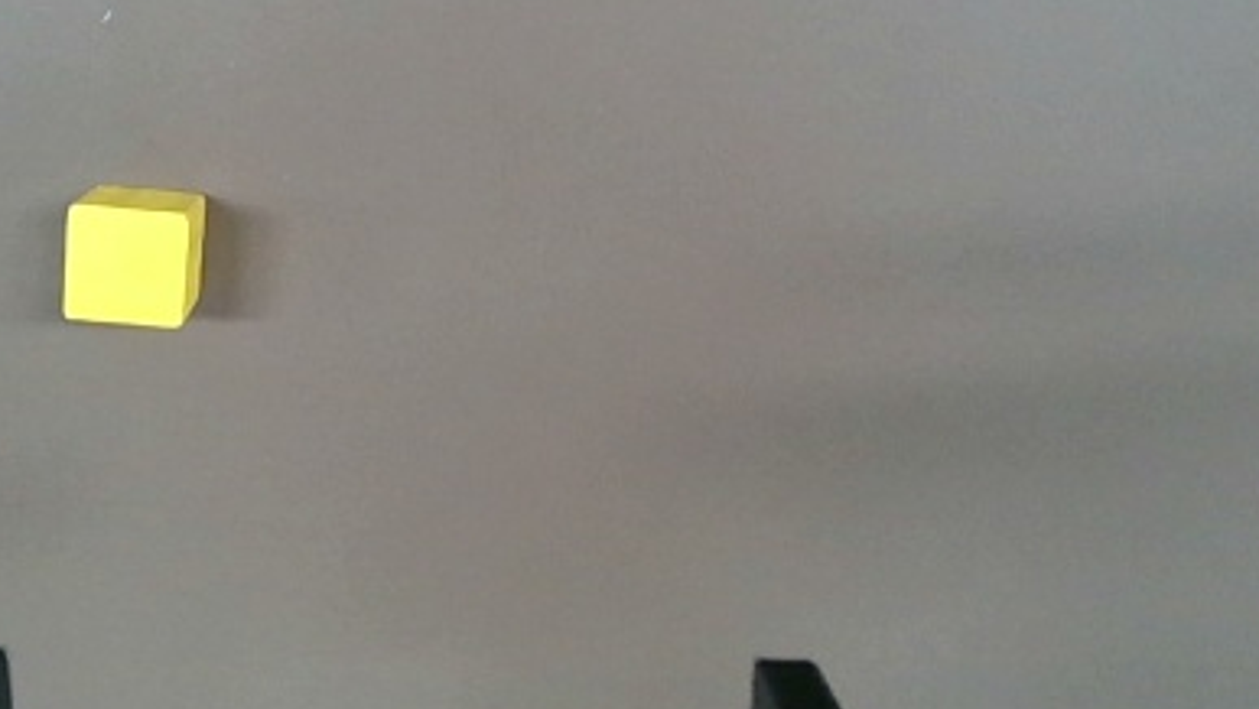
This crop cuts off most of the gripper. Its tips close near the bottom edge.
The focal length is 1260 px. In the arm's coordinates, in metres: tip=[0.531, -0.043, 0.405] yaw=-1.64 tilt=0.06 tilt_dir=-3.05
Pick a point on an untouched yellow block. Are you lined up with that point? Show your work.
Untouched yellow block: pixel (131, 242)
Where the gripper would land: (434, 208)
Gap right in the image ≈ -0.125 m
Gap up in the image ≈ -0.006 m
Image right, in the arm's axes = (cos(yaw), sin(yaw)) = (cos(-1.64), sin(-1.64)) = (-0.069, -0.998)
Image up, in the arm's axes = (-sin(yaw), cos(yaw)) = (0.998, -0.069)
Move = gap right * image right + gap up * image up = -0.125 * (-0.069, -0.998) + (-0.006) * (0.998, -0.069) = (0.003, 0.125) m
Goal = tip + move = (0.531, -0.043) + (0.003, 0.125) = (0.534, 0.082) m
Distance to move = sqrt(0.003^2 + 0.125^2) = 0.125 m
Lined up (within 0.02 m)? 0.125 >= 0.02, so no
